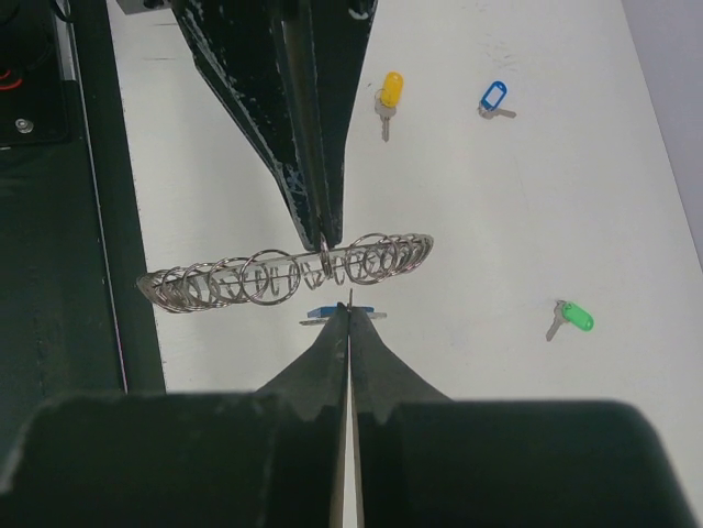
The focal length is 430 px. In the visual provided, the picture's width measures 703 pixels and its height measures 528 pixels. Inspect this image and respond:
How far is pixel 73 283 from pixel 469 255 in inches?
16.26

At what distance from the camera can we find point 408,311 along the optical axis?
47.5cm

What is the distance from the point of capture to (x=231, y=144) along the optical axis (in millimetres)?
455

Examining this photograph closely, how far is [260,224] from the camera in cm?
44.9

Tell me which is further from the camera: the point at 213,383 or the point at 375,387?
the point at 213,383

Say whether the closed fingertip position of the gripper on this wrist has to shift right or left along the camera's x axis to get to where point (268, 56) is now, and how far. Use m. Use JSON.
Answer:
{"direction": "left", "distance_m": 0.018}

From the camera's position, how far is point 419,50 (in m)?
0.533

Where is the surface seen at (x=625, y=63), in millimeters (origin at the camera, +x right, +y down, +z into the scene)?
(396, -299, 616)

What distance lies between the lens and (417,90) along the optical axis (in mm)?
523

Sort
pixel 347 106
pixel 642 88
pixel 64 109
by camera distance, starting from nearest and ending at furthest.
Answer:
pixel 347 106 → pixel 64 109 → pixel 642 88

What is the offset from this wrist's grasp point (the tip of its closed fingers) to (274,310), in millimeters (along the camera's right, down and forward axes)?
(-79, 25, 289)

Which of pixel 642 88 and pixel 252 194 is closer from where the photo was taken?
pixel 252 194

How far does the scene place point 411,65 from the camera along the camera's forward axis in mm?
527

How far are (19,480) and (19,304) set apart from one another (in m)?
0.446

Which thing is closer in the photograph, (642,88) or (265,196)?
(265,196)

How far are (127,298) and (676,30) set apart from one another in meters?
0.761

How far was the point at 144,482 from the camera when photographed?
3.0 centimetres

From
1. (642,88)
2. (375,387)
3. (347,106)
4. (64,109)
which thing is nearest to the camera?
(375,387)

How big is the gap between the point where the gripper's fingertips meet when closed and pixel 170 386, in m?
0.321

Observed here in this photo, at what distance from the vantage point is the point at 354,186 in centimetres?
48.3

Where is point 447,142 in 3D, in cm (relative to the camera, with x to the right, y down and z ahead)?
(11.6, -15.5, 52.2)

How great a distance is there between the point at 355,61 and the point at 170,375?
378 mm

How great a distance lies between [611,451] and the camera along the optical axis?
31 mm

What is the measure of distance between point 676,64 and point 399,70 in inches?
15.52

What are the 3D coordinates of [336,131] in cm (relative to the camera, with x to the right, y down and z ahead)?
(-0.4, -3.8, 11.9)

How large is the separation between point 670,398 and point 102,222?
0.697 metres

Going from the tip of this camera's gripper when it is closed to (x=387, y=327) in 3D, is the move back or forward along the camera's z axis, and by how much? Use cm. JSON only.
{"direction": "forward", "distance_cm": 31.6}
